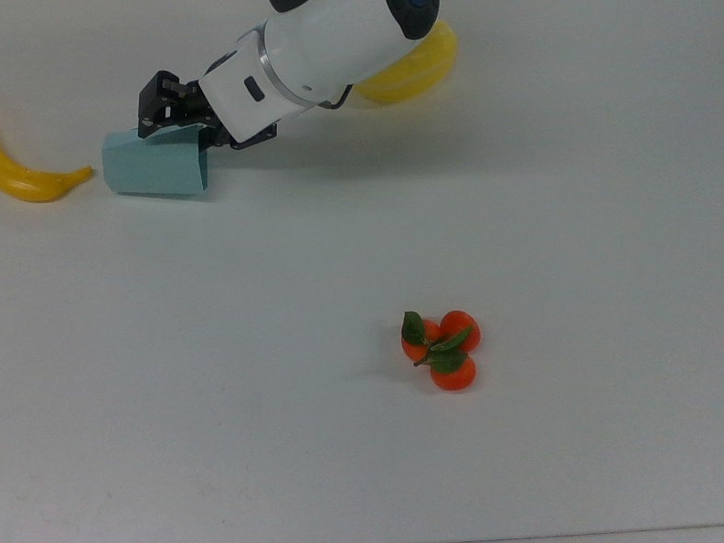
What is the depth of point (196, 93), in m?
0.763
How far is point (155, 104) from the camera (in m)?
0.773
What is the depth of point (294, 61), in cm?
66.2
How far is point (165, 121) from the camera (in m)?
0.807
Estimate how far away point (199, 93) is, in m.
0.760
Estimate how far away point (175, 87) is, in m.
0.763
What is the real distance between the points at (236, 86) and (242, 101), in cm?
1.4
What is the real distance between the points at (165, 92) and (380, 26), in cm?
24.1
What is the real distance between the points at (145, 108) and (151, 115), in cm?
1.4
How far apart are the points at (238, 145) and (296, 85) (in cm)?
19.9
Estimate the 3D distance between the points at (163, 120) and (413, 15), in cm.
30.0
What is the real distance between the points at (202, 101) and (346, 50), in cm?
19.4
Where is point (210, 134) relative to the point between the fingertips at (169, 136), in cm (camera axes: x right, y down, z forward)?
4.5, -0.1, -0.8
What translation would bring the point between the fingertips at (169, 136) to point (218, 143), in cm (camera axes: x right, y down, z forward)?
5.4, 0.8, -1.5
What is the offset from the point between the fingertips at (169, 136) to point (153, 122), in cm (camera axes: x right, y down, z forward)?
-0.7, -0.8, -6.0
